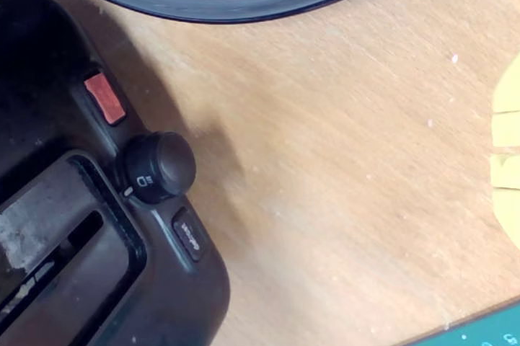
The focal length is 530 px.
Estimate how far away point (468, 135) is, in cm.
24.9
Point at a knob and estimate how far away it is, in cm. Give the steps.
Pixel: (161, 166)
Opposite edges: (128, 177), (193, 155)
Size in pixels = √((193 - 128)² + (177 - 155)²) = 69 px
Physical size ≈ 3.5 cm
Distance from the camera = focal length × physical size / size in pixels = 530 × 3.5 / 69 = 26.9 cm
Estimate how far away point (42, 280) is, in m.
0.217
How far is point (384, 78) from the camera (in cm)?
25.4
